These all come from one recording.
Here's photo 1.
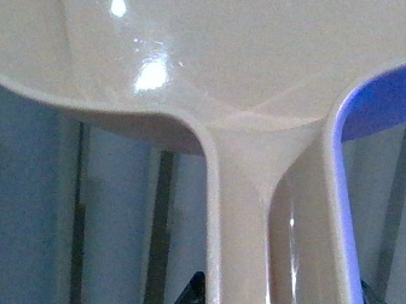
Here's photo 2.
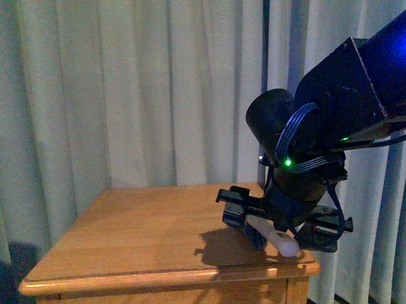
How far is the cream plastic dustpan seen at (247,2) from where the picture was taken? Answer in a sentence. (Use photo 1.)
Relative to the camera, the cream plastic dustpan seen at (247,2) sits at a depth of 19.8 cm.

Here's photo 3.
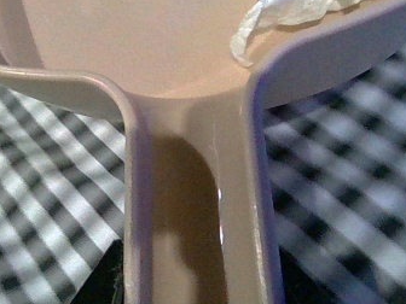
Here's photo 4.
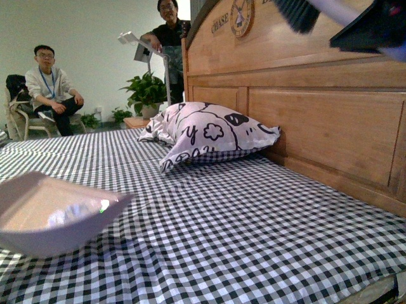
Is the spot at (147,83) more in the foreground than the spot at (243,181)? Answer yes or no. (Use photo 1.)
no

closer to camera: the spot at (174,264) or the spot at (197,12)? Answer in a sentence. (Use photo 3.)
The spot at (174,264) and the spot at (197,12) differ in depth, and the closer of them is the spot at (174,264).

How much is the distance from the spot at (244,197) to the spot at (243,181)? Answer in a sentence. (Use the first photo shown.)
Measured point to point, the spot at (244,197) and the spot at (243,181) are 0.4 cm apart.

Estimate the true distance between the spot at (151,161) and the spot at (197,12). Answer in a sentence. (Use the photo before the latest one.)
The distance of the spot at (151,161) from the spot at (197,12) is about 9.5 cm.

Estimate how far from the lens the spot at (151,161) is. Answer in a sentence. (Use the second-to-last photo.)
In camera coordinates, the spot at (151,161) has a depth of 10.0 cm.

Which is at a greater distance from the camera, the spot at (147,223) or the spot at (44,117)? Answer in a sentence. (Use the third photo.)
Given the spot at (147,223) and the spot at (44,117), the farther one from the lens is the spot at (44,117).

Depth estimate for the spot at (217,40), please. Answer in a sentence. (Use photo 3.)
Seen from the camera, the spot at (217,40) lies at a depth of 17.3 cm.

